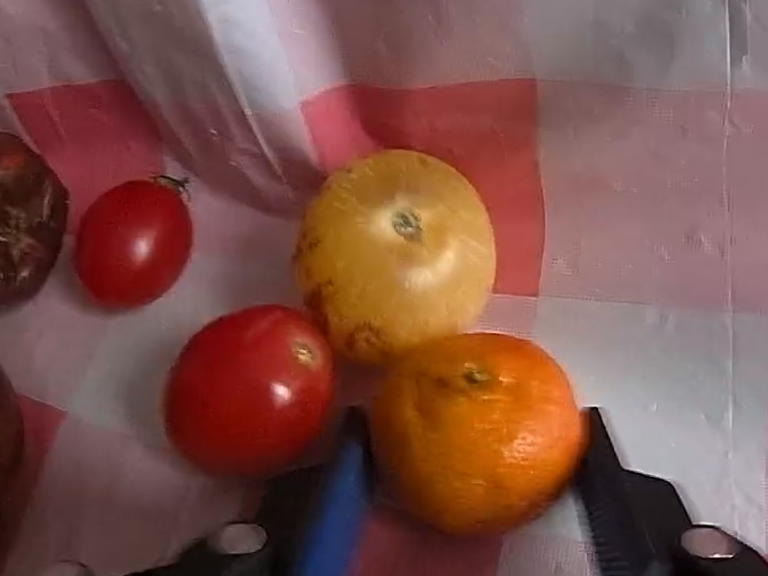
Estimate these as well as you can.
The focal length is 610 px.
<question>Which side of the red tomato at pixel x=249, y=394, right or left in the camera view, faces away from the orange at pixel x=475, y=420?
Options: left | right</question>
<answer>left</answer>
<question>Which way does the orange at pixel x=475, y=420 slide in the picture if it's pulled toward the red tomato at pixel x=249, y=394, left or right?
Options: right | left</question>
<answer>left</answer>
